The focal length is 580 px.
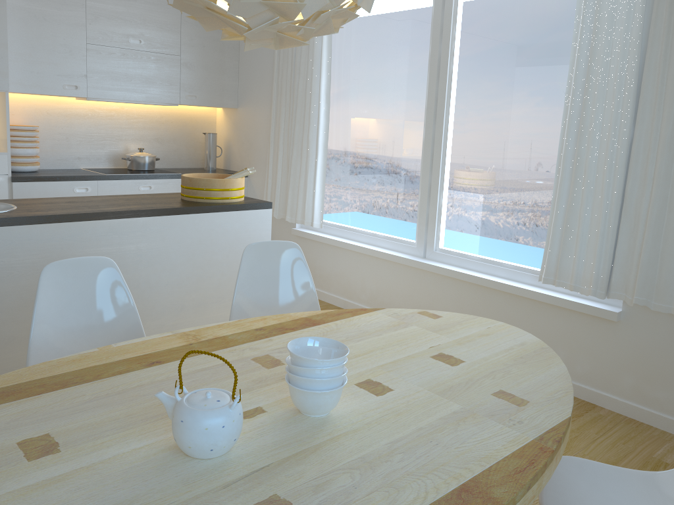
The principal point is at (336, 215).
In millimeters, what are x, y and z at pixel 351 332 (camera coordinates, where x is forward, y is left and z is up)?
(1978, -48, -396)

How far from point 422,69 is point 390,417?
3.05 metres

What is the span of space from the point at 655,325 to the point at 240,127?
3.89 metres

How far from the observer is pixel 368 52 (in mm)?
4383

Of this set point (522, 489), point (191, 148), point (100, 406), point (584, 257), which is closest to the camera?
point (522, 489)

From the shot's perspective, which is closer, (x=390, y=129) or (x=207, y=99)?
(x=390, y=129)

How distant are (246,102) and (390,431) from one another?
450 centimetres

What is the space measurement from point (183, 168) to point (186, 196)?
2.34m

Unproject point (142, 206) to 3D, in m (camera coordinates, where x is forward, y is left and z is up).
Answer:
(3.06, 1.02, 0.05)

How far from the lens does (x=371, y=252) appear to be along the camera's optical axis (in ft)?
14.1

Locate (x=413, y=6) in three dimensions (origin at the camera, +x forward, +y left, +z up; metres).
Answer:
(4.04, -0.53, 1.45)

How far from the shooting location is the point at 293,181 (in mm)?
4799

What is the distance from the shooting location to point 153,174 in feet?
16.0

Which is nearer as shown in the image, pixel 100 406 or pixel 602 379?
pixel 100 406

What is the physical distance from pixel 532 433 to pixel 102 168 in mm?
4622

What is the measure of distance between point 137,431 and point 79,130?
4.28 metres

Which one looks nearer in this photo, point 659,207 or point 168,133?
point 659,207

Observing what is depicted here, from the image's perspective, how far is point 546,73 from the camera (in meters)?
3.35

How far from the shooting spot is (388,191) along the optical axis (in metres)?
4.32

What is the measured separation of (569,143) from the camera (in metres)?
3.11

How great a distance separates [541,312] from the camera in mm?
3370

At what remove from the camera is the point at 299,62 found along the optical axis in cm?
472

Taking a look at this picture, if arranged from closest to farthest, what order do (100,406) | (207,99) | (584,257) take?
(100,406), (584,257), (207,99)
